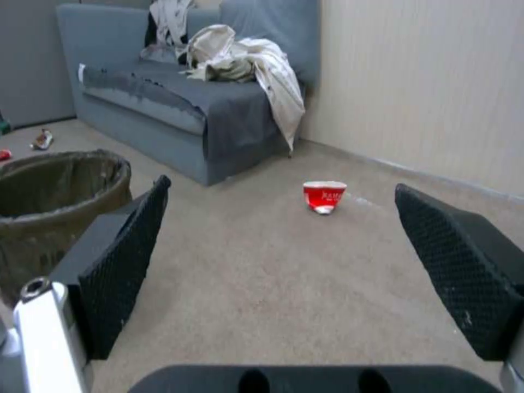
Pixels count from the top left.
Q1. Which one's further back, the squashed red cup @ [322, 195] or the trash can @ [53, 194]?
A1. the squashed red cup

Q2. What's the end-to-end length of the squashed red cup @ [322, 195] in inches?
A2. ~5.2 inches

